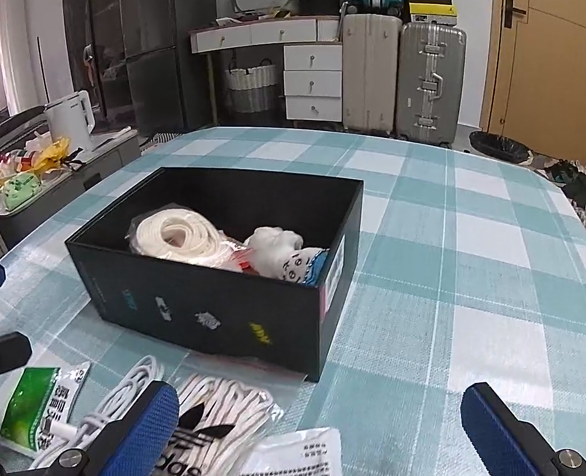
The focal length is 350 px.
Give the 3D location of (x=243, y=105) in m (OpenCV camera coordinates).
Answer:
(-0.318, -0.843, 2.059)

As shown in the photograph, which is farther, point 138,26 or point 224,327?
point 138,26

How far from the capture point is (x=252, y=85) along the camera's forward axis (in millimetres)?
1969

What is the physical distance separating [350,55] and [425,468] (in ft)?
6.325

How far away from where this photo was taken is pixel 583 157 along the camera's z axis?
68.66 inches

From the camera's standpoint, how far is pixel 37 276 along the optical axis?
11.46 inches

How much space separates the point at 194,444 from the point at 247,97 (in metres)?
2.137

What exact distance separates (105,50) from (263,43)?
1495mm

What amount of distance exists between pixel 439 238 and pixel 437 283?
2.68 inches

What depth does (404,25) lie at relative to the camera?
4.994 ft

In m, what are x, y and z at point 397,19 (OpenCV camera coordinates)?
(0.516, -1.193, 1.510)

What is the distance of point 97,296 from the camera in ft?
0.713

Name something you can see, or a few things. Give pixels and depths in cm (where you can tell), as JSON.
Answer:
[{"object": "white cable coil", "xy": [119, 401]}, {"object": "white plush toy", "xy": [282, 253], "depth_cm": 22.8}, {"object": "cream rope coil", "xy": [175, 236]}, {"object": "black box", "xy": [170, 295], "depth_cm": 18.4}]

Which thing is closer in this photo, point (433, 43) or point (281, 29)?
point (433, 43)

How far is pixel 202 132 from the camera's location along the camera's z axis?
65.4 centimetres

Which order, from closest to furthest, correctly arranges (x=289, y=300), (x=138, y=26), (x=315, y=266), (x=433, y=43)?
(x=289, y=300) < (x=315, y=266) < (x=433, y=43) < (x=138, y=26)

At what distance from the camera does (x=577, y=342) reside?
186 millimetres

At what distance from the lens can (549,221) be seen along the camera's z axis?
33.5 centimetres
